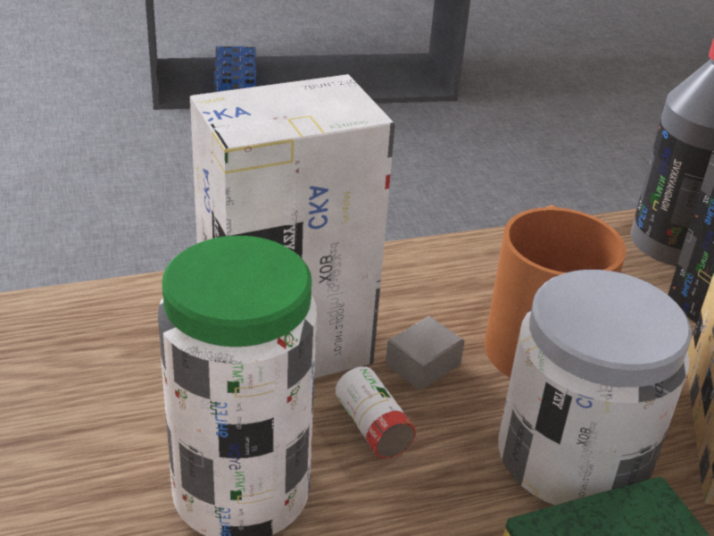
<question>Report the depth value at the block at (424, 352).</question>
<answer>58.3 cm</answer>
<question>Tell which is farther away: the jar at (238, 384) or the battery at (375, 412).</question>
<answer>The battery</answer>
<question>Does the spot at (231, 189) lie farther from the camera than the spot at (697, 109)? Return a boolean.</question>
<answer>False</answer>
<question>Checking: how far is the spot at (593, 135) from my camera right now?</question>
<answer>218.4 cm</answer>
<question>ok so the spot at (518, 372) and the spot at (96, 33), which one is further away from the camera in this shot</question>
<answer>The spot at (96, 33)</answer>
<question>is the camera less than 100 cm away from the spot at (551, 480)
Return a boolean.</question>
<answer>True</answer>
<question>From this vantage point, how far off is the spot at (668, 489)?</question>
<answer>49.9 cm</answer>
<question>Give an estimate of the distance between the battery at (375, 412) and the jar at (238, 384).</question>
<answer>13.4 cm</answer>
